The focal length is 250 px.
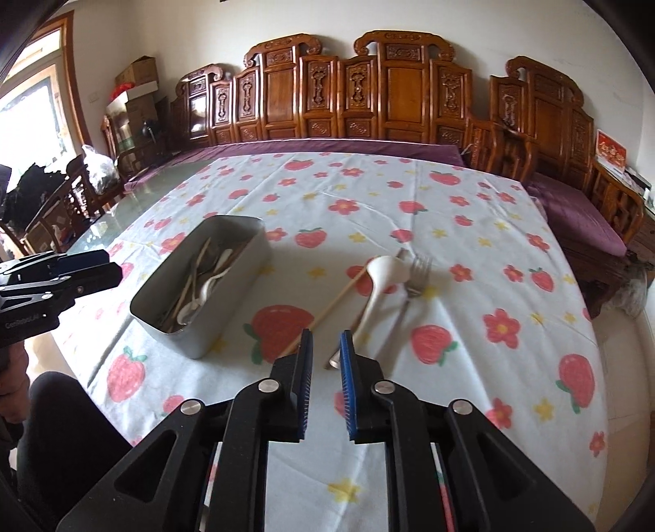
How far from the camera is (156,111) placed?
1384 millimetres

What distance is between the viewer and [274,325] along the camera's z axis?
284 millimetres

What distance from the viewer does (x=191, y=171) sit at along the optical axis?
0.763 meters

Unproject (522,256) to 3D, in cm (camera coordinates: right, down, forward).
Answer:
(32.7, -3.2, 32.5)

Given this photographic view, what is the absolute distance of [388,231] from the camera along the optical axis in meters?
0.392

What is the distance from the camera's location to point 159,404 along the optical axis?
211mm

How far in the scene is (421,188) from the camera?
0.493 m

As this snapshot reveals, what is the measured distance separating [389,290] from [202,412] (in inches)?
10.60

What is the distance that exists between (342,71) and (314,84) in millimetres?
176

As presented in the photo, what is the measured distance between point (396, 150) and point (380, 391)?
3.727 feet

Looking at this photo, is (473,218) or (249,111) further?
(249,111)

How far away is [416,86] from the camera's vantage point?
93.7 centimetres

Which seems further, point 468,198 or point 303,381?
point 468,198

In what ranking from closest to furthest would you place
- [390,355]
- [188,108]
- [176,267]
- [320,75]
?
1. [390,355]
2. [176,267]
3. [320,75]
4. [188,108]

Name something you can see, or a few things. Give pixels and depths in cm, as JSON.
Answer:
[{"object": "wooden chopstick", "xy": [332, 305], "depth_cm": 29.4}, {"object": "metal fork", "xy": [414, 278], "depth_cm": 31.2}, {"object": "metal tray", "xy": [242, 282], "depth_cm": 30.5}, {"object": "white spoon", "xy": [379, 287], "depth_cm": 28.6}]

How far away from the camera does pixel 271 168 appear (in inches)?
25.24

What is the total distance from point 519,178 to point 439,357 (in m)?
0.765

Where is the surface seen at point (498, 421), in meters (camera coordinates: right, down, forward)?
(0.168, 0.142, 0.172)
